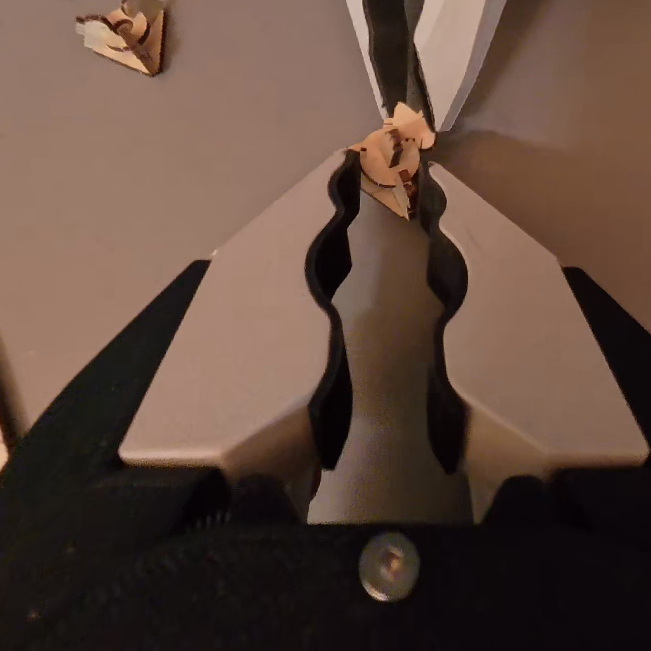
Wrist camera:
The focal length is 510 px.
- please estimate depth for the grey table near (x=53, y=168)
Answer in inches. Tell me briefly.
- 7.5 inches from the camera.
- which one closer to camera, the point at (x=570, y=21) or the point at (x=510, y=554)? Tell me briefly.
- The point at (x=510, y=554) is closer.
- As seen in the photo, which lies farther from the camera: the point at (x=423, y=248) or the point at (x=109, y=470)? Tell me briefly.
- The point at (x=423, y=248), it's more distant.
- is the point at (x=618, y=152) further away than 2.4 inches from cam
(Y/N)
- Y
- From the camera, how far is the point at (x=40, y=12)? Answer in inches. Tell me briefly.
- 7.9 inches or so.
